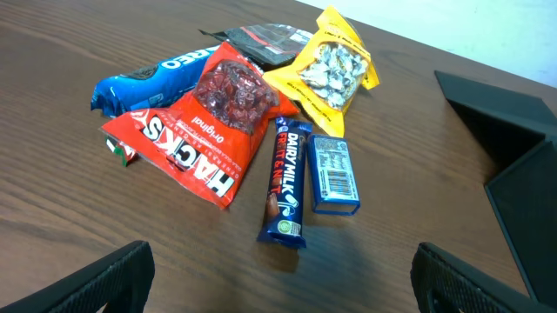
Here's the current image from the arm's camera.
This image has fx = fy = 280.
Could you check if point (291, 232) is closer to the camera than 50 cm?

Yes.

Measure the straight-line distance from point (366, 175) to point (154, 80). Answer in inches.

Roughly 9.1 in.

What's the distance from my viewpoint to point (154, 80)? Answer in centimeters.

Roughly 26.7 cm.

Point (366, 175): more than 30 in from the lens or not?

No.

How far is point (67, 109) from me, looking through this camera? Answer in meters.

Roughly 0.269 m.

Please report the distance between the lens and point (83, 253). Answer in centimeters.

Roughly 19.4 cm.

